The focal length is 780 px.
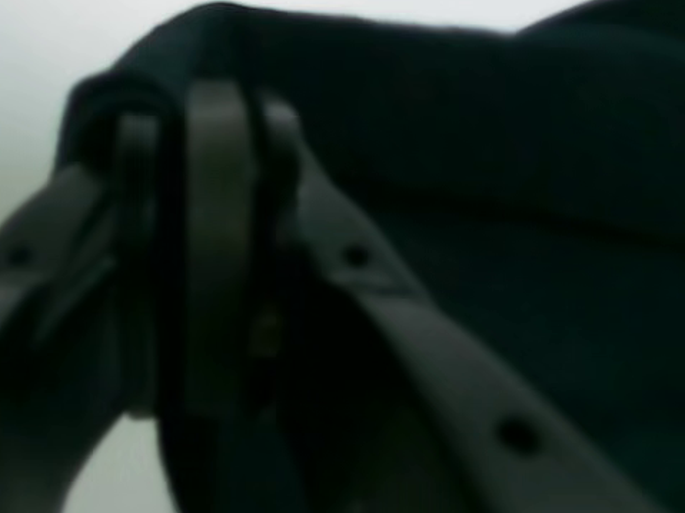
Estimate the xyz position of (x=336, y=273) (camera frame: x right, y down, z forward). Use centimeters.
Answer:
(-0.1, 0.2, 8.7)

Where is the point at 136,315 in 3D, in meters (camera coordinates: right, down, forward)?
(-0.026, 0.007, 0.096)

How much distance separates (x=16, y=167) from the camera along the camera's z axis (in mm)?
584

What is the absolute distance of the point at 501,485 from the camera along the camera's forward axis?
0.063 m

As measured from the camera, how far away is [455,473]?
2.55 inches

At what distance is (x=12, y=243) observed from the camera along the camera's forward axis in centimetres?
8.7

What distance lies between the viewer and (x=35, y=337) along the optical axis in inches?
2.96

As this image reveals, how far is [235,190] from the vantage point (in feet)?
0.310

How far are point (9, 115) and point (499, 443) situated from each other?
1.852 feet

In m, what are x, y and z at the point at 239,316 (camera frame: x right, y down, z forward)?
(-0.013, 0.007, 0.098)

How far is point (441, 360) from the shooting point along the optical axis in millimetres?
75

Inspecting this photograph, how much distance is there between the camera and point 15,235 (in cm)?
8.8

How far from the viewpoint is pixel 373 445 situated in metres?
0.080

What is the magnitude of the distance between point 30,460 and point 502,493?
46mm
